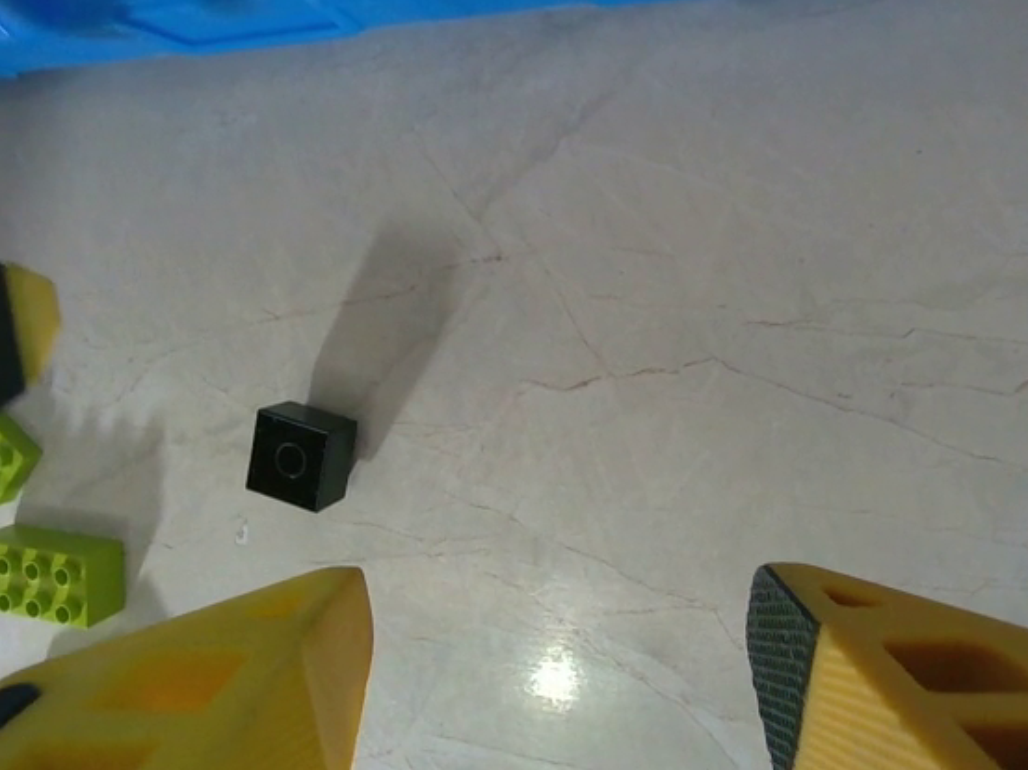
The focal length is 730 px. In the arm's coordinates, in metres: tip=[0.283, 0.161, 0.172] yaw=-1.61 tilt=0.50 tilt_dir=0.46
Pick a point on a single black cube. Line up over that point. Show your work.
Single black cube: at (302, 452)
Where the gripper would land: (677, 418)
Error right in the image ≈ -0.134 m
Error up in the image ≈ -0.013 m
Image right, in the arm's axes = (cos(yaw), sin(yaw)) = (cos(-1.61), sin(-1.61)) = (-0.039, -0.999)
Image up, in the arm's axes = (-sin(yaw), cos(yaw)) = (0.999, -0.039)
Move = error right × image right + error up × image up = -0.134 × (-0.039, -0.999) + (-0.013) × (0.999, -0.039) = (-0.008, 0.134) m
New position = tip + move = (0.283, 0.161) + (-0.008, 0.134) = (0.275, 0.295) m
Length of the move = √((-0.008)² + 0.134²) = 0.134 m
Already lined up (within 0.02 m)? 0.134 ≥ 0.02, so no
